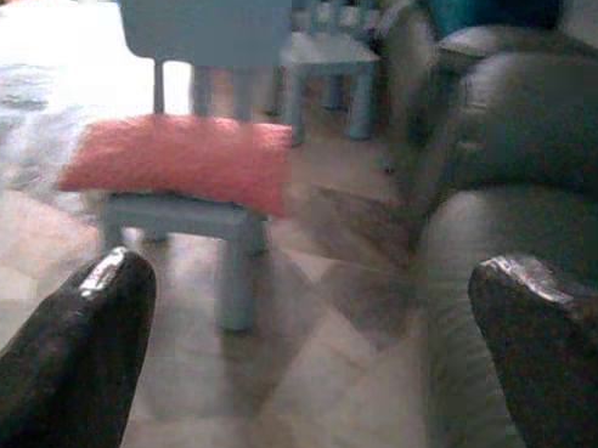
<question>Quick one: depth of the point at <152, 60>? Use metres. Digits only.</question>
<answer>1.068</answer>
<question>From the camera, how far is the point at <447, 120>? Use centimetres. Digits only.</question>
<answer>111.9</answer>
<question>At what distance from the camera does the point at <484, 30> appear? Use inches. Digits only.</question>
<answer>40.1</answer>
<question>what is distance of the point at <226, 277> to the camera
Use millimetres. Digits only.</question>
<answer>1047</answer>
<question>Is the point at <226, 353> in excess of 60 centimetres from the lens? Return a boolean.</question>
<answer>True</answer>
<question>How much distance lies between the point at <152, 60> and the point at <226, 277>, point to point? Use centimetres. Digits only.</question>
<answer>49.9</answer>
